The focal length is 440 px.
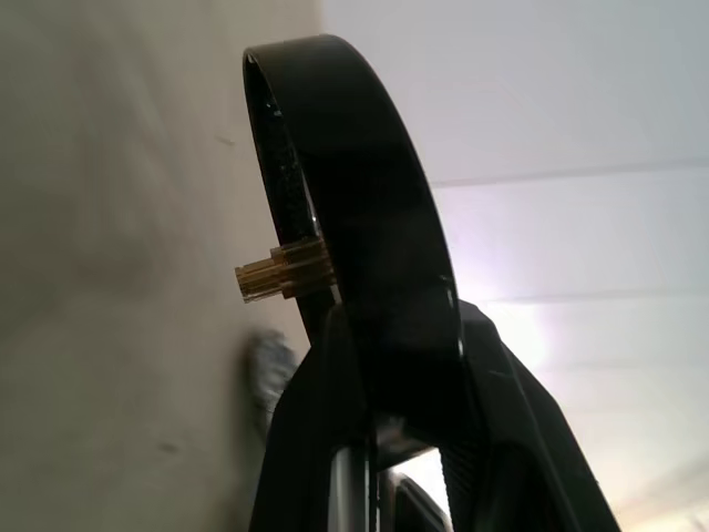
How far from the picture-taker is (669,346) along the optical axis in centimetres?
78.2

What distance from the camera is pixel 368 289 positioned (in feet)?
0.202

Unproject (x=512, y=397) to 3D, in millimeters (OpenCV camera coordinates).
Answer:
(22, 18, 61)

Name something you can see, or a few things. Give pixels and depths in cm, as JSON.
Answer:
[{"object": "rotor", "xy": [355, 167], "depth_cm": 6.3}]

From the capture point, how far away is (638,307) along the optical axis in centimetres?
76.1

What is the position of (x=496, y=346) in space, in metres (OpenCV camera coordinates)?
(0.023, 0.012, 0.070)

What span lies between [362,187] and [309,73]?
2.3 centimetres

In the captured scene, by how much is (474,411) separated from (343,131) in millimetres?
44

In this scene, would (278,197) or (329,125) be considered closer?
(329,125)

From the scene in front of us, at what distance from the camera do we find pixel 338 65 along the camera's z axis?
0.233ft

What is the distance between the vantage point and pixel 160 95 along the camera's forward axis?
0.141 meters

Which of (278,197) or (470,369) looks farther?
(278,197)

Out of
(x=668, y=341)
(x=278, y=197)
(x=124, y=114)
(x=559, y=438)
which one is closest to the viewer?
(x=559, y=438)

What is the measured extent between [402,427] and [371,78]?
2.17 inches

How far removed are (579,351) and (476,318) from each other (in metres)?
0.844

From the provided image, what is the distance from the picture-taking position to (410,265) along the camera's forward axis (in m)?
0.062

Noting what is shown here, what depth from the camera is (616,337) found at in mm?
788

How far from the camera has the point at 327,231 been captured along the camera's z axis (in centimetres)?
6.1
